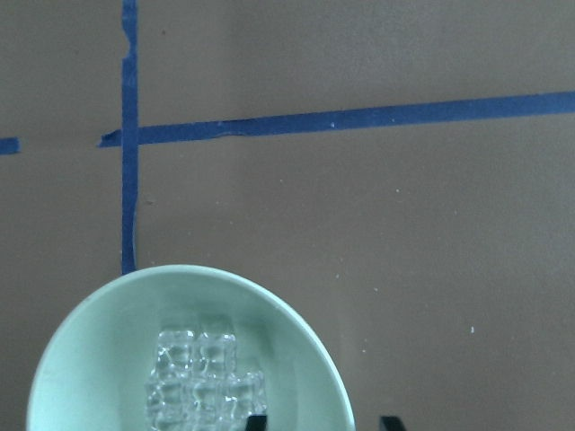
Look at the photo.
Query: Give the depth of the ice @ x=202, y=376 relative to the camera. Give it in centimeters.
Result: 19.9 centimeters.
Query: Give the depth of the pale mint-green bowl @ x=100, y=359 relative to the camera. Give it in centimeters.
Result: 19.0 centimeters.
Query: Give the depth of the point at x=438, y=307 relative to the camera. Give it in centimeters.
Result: 20.1 centimeters.
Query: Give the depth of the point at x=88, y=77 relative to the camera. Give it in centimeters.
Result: 24.2 centimeters.
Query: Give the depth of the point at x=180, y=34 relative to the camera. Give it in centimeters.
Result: 23.3 centimeters.
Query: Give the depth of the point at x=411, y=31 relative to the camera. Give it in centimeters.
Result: 21.1 centimeters.
